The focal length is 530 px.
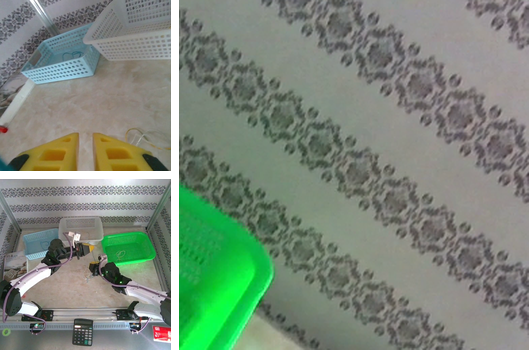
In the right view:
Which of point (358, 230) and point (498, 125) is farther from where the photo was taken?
point (358, 230)

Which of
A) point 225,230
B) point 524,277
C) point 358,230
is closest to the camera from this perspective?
point 225,230

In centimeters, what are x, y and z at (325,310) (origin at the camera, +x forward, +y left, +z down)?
(72.5, 3.9, 18.7)

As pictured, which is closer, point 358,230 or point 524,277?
point 524,277

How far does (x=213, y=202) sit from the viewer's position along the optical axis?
28.97 inches

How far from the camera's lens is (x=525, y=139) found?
620mm

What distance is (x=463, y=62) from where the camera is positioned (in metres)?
0.622

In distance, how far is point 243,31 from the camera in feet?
2.230

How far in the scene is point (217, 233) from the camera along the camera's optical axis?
0.605 meters

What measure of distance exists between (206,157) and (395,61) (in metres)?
0.281

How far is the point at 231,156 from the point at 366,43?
0.230 meters

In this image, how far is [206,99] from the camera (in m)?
0.709

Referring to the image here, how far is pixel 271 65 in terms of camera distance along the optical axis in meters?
0.679

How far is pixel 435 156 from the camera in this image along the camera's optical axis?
2.132ft

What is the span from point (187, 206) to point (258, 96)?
17.2 cm

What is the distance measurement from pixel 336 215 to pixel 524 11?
330 millimetres

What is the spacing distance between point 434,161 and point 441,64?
11.4 cm

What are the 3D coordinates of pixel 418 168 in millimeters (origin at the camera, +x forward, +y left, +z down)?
(658, -81, -8)

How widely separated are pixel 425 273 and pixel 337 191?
0.512 ft

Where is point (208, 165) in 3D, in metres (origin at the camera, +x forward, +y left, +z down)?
(0.727, 0.193, -0.011)

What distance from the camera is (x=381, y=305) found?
70.3 cm

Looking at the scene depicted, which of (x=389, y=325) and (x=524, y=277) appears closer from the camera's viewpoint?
(x=524, y=277)

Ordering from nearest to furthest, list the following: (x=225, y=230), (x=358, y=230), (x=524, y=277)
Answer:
(x=225, y=230)
(x=524, y=277)
(x=358, y=230)
